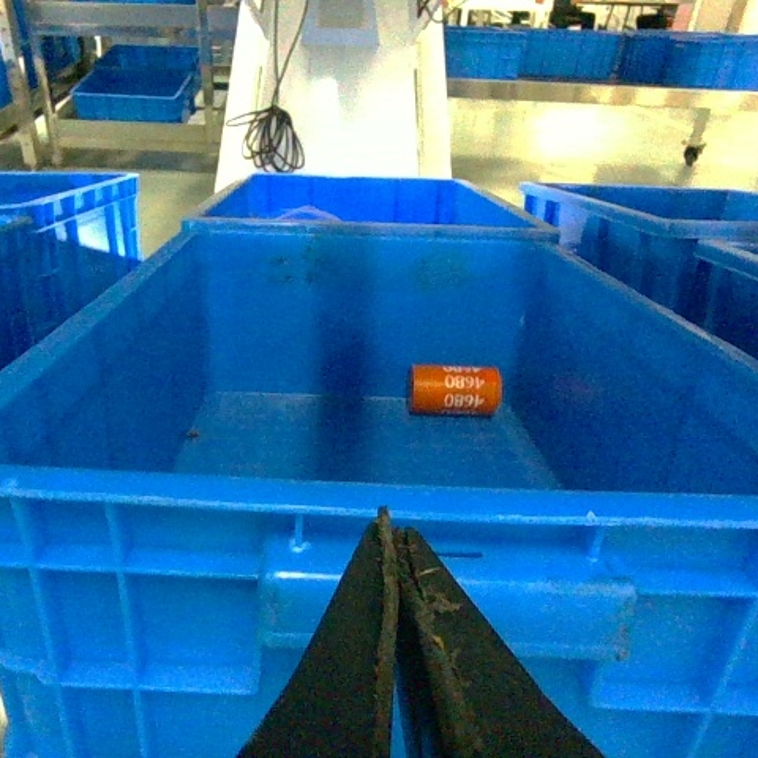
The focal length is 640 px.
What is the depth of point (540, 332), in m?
0.528
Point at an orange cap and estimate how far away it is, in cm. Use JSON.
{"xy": [455, 390], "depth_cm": 55.6}
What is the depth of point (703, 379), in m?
0.303
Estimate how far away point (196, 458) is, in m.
0.505
